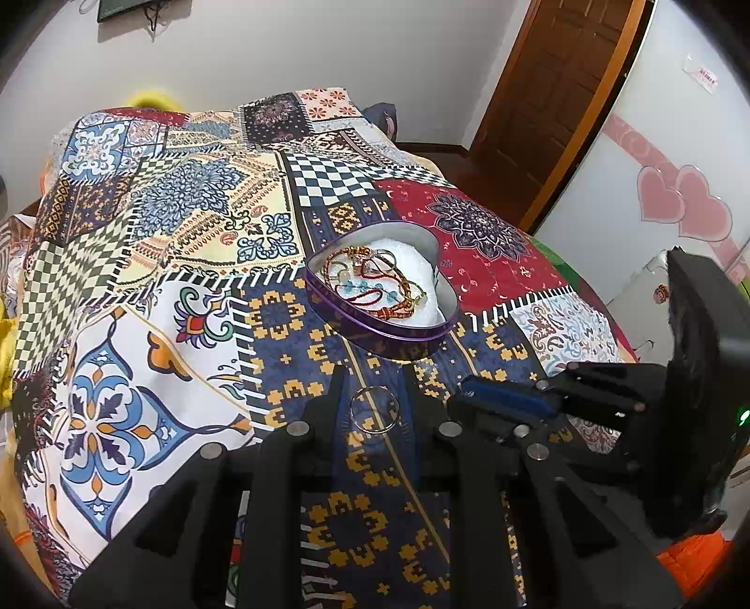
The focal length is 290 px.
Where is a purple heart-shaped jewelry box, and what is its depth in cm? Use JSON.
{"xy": [394, 341], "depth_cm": 16.5}
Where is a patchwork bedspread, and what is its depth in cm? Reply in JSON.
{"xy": [170, 330], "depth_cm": 13.9}
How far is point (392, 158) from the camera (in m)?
0.456
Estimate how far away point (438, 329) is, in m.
0.160
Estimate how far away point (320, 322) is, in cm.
19.0
